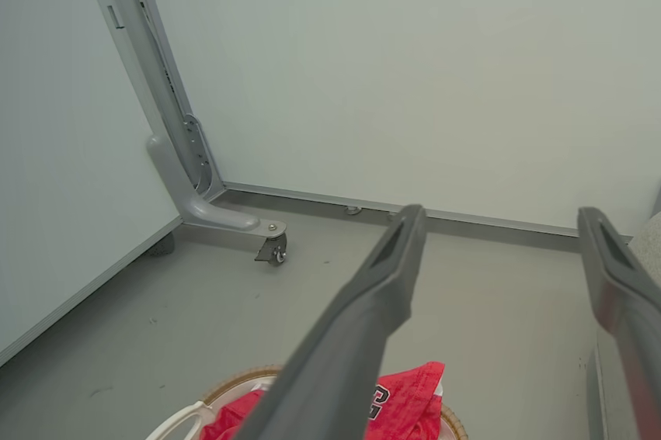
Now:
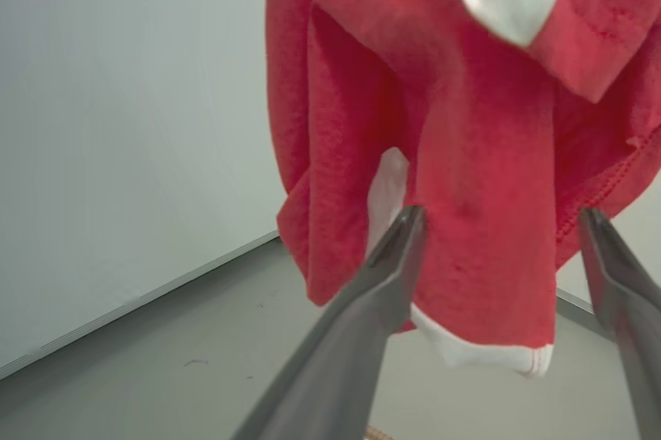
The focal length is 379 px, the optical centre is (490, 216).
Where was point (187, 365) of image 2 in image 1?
[91, 388]
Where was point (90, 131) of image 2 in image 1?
out of view
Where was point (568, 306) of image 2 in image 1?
[467, 223]
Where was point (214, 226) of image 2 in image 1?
[67, 240]
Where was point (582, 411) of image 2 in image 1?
[495, 302]
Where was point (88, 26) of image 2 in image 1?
out of view
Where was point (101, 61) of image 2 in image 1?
out of view
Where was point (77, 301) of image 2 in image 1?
out of view
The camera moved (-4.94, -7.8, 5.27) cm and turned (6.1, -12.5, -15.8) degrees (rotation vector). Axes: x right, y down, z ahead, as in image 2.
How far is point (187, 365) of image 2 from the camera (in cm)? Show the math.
Match in image 1: (91, 388)
Lens distortion: too large to triangulate
Depth by eye ≈ 61.6 cm
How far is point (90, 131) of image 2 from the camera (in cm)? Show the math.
Match in image 1: out of view, so can't triangulate
Depth by eye ≈ 45.1 cm
